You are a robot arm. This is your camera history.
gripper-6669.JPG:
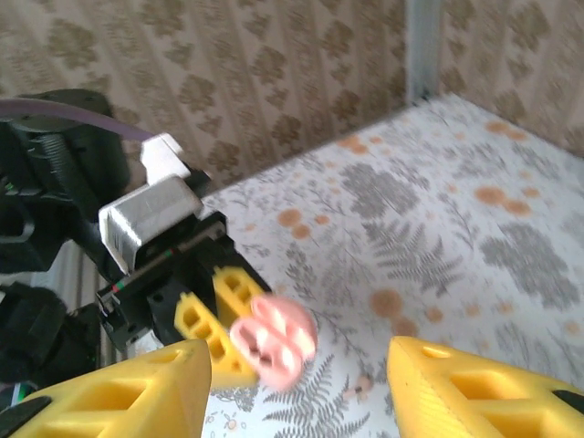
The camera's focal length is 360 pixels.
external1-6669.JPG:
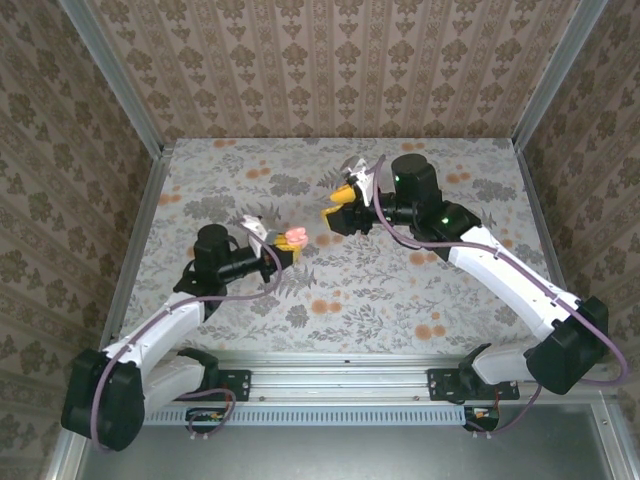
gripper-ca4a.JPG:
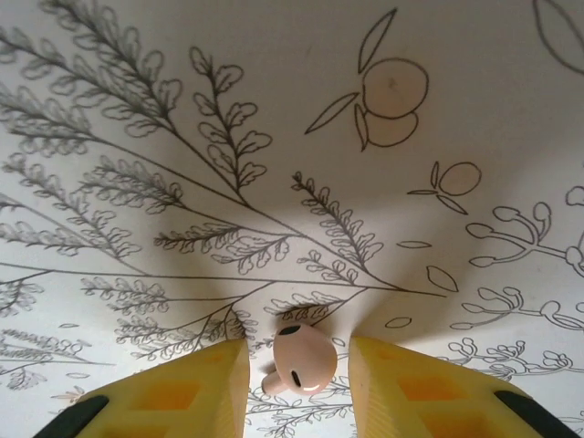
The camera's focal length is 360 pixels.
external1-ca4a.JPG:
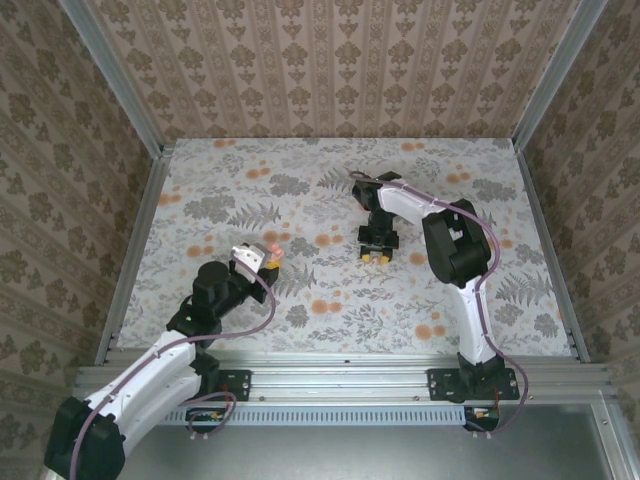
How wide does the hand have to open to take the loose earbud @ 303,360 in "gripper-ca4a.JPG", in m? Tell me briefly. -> 0.015 m
